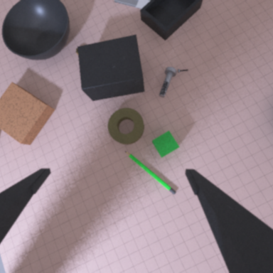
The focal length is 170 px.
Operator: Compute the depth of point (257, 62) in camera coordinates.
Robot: 32.5 cm.
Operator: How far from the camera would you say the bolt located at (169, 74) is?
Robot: 31.9 cm.
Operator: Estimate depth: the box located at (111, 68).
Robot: 28.7 cm.
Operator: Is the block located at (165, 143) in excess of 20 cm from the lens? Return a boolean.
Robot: True
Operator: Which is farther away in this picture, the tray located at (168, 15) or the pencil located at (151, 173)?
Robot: The tray.
